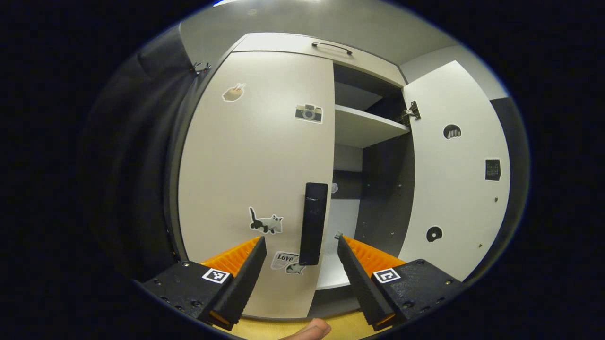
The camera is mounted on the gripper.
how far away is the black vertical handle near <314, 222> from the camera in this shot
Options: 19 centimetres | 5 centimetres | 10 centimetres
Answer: 19 centimetres
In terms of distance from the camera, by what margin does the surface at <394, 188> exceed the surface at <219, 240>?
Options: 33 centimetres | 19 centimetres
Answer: 19 centimetres
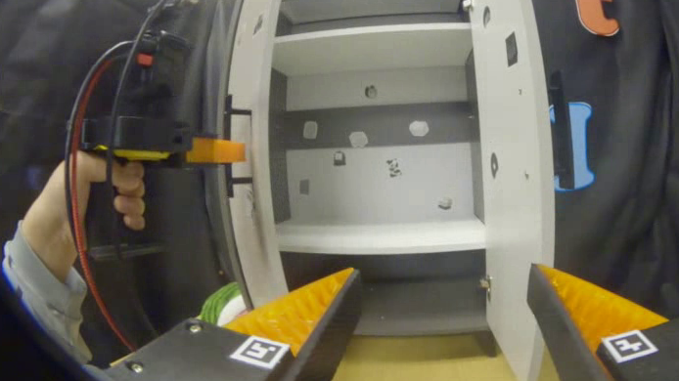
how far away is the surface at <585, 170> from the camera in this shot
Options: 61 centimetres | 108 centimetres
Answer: 61 centimetres
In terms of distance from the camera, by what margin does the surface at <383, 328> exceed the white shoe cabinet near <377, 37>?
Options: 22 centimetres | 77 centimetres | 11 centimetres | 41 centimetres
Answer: 11 centimetres
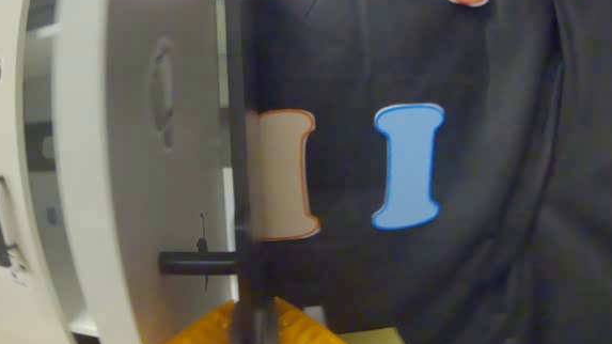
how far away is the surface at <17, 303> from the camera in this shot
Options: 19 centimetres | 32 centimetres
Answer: 32 centimetres
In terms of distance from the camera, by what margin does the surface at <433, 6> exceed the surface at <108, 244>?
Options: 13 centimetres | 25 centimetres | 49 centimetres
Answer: 49 centimetres
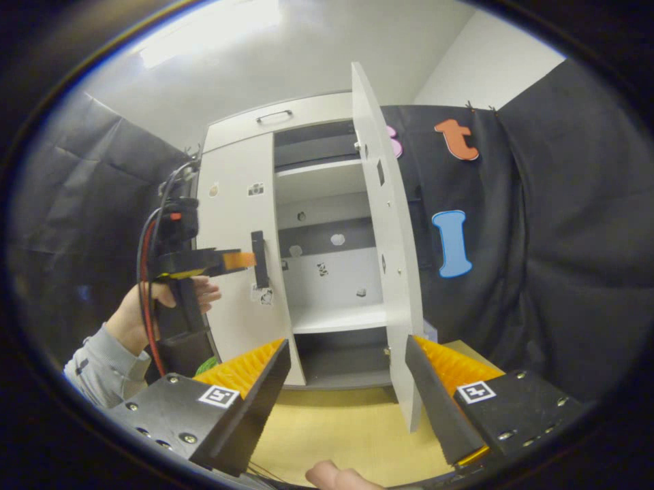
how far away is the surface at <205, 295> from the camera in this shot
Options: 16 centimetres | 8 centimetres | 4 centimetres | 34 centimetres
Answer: 34 centimetres
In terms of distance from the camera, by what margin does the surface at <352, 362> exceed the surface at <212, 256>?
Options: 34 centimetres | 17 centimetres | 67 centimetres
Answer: 34 centimetres
